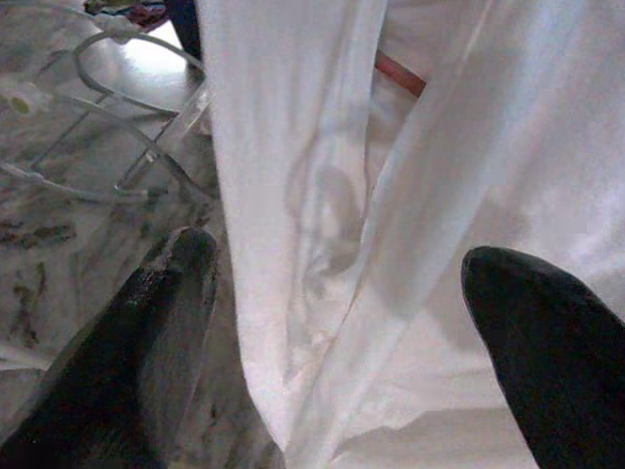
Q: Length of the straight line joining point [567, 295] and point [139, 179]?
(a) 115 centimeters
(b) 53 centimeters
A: (a)
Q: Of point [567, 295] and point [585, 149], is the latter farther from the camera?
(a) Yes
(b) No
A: (a)
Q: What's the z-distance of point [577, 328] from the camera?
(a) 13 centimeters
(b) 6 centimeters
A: (b)
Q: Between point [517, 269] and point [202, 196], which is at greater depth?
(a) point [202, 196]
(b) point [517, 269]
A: (a)
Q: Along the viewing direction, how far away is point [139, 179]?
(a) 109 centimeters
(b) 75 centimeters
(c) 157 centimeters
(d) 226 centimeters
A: (a)
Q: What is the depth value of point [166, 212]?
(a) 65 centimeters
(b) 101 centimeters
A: (b)
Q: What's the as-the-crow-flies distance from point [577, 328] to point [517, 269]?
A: 2 centimeters
